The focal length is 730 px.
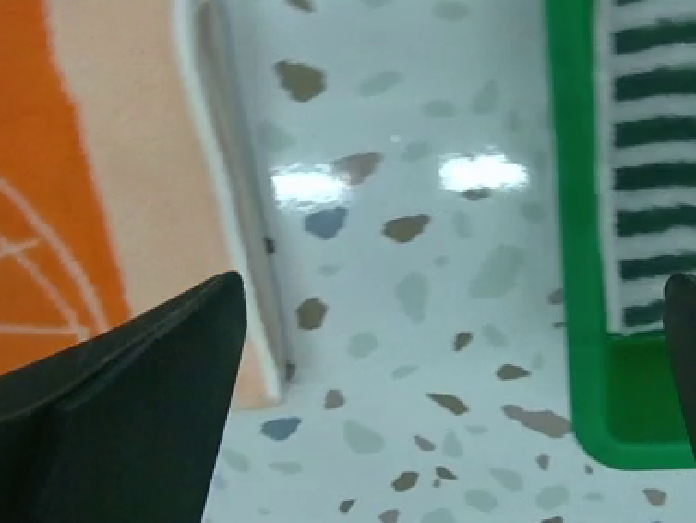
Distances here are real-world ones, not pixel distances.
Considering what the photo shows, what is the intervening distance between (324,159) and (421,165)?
38 mm

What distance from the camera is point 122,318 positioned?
0.305 m

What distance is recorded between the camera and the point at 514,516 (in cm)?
33.1

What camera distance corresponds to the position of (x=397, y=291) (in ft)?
0.979

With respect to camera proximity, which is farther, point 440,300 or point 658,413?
point 440,300

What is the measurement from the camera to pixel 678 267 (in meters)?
0.240

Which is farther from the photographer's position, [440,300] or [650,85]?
[440,300]

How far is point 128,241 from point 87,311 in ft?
0.122

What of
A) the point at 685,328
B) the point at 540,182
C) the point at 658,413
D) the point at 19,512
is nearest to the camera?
the point at 19,512

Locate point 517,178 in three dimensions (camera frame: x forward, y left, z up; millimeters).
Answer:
(267, -64, 31)

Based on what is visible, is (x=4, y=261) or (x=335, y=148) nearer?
(x=335, y=148)

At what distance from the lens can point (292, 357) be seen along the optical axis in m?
0.323

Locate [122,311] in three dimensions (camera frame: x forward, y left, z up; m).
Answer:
(0.304, 0.087, -0.019)

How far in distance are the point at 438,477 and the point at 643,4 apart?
0.221m

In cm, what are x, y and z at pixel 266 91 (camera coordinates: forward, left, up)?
(27.7, 3.0, 6.4)

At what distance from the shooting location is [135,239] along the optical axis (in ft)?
0.951

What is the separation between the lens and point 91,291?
30.3 centimetres

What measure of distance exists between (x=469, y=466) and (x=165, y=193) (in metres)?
0.174

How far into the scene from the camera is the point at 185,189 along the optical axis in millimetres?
276

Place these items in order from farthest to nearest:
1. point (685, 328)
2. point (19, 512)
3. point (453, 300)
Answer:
1. point (453, 300)
2. point (685, 328)
3. point (19, 512)

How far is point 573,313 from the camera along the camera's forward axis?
21.8 centimetres

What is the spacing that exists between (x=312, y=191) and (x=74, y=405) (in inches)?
8.04

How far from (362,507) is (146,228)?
0.534ft
